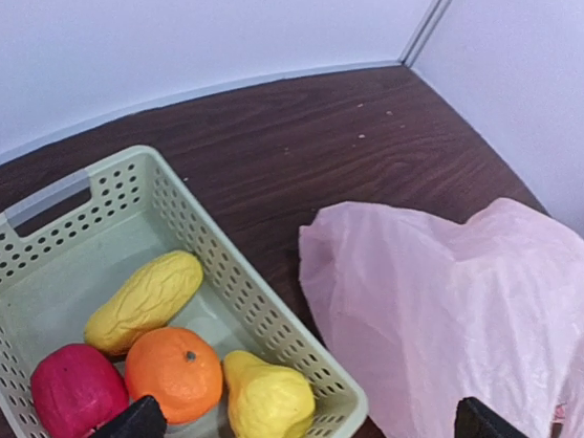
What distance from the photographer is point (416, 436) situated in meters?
0.20

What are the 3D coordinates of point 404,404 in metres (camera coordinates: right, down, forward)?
(0.077, 0.129, 0.213)

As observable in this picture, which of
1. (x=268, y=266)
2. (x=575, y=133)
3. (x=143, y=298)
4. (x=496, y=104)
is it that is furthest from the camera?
(x=496, y=104)

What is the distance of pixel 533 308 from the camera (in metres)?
0.19

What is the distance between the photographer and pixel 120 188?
11.92 inches

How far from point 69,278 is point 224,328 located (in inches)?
6.22

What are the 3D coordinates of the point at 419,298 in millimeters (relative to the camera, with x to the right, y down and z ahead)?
(83, 51, 214)

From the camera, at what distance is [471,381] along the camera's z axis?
6.79 inches

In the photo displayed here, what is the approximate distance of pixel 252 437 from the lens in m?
0.21

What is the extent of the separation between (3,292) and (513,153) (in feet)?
2.99

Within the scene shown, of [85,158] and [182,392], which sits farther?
[85,158]

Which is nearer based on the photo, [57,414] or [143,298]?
[57,414]

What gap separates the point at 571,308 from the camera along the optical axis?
0.656 ft

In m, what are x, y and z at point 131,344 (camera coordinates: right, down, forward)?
(-0.126, 0.096, 0.244)

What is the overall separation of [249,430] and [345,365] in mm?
104

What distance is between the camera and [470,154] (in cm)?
61.1

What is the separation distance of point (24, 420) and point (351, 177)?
0.45m

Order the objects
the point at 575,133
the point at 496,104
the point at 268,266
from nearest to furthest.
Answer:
the point at 268,266 < the point at 575,133 < the point at 496,104

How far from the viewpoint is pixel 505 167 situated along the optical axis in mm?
637

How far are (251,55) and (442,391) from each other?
51.0cm

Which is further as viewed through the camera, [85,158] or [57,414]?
[85,158]

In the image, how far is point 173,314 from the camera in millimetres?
274

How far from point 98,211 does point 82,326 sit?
0.351ft
